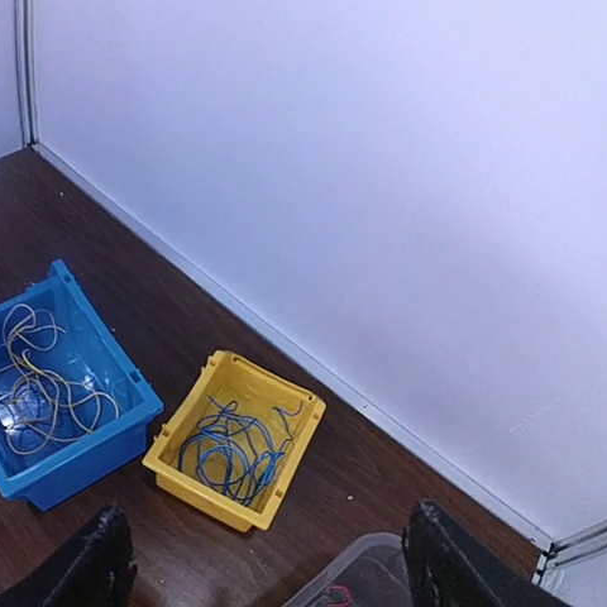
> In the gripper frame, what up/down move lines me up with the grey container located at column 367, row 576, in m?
down 0.253
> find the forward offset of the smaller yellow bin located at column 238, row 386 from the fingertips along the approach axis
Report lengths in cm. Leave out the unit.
33.9
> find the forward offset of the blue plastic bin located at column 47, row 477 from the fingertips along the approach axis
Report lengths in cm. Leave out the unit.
13.8
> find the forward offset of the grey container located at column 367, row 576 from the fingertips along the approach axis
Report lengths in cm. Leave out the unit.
12.7
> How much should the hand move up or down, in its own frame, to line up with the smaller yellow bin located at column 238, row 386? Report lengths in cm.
down 19.4
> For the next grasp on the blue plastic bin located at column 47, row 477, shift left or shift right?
left
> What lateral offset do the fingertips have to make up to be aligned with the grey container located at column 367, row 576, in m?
right 0.088
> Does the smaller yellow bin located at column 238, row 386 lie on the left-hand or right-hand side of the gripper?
left
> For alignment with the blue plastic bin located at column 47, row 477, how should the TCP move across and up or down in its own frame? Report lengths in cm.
left 16.5 and down 14.6
